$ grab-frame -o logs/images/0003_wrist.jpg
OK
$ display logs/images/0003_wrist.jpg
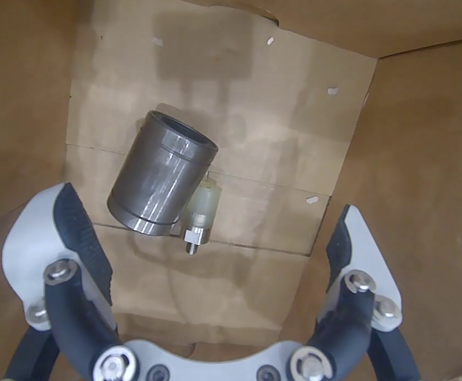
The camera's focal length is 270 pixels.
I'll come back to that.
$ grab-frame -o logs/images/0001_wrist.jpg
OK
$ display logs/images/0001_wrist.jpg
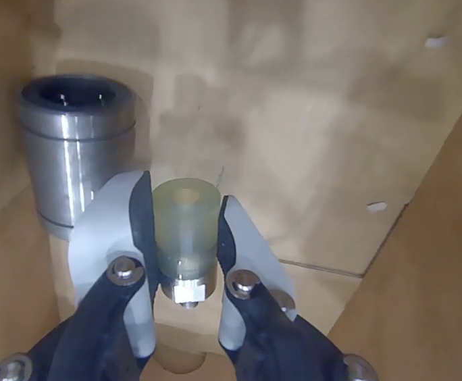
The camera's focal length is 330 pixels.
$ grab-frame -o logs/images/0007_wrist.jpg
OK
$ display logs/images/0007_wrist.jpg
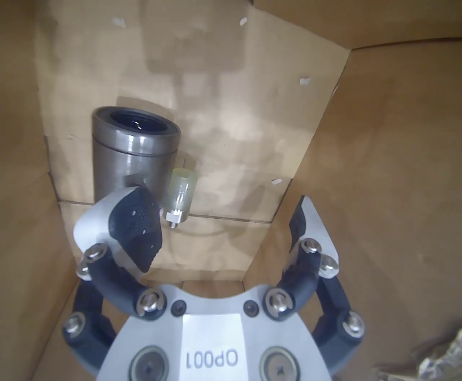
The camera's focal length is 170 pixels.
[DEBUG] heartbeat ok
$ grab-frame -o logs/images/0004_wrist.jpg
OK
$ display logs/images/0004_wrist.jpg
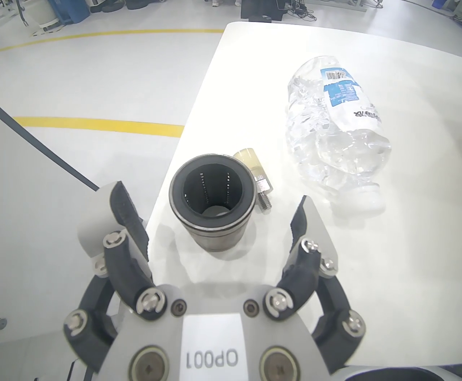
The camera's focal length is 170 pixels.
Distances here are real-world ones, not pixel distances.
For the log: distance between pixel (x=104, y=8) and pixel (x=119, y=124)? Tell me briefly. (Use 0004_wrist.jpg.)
~109.4 inches

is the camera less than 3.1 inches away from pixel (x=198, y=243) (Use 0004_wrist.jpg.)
no

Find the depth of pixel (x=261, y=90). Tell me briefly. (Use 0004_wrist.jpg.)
About 10.1 inches.

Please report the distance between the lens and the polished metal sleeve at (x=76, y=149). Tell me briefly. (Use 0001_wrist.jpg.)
The polished metal sleeve at (x=76, y=149) sits about 5.0 inches away.

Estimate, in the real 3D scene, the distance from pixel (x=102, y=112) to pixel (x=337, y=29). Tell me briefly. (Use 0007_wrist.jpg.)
Somewhere around 6.1 inches.

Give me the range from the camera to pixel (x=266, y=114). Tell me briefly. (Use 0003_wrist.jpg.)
It's about 8.1 inches away.

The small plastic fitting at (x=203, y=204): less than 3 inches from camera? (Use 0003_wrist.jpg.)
no

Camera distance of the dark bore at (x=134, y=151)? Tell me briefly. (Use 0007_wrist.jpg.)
The dark bore at (x=134, y=151) sits about 3.8 inches away.

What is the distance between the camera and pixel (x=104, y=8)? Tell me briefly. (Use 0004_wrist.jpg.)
Looks like 90.4 inches.

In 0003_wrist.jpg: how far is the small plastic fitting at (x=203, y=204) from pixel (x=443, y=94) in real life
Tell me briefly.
It comes to 6.5 inches.

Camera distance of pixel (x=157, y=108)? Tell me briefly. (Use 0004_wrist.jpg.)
Maybe 46.3 inches.

